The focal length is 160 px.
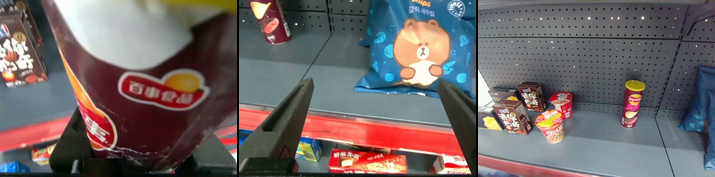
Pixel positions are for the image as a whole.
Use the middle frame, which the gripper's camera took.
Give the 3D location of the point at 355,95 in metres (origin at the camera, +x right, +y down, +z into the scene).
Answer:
(-0.003, 0.013, 0.289)

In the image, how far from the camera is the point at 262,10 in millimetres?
368

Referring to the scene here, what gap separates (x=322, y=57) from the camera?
384 millimetres

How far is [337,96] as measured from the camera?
0.289 metres

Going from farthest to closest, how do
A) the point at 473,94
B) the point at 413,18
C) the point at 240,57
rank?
the point at 240,57 → the point at 473,94 → the point at 413,18

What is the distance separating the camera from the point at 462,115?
0.292 feet

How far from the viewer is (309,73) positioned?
338 millimetres

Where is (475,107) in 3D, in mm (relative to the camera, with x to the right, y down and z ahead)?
(67, 11, 88)

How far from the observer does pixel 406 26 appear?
0.768ft

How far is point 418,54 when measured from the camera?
0.240m

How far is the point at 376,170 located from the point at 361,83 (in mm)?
338

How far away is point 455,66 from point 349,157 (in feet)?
1.389

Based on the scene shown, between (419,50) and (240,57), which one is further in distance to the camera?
(240,57)

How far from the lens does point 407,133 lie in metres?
0.247

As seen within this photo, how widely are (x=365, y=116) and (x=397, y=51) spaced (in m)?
0.113

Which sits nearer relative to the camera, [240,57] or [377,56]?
[377,56]

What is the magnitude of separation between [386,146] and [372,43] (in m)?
0.173
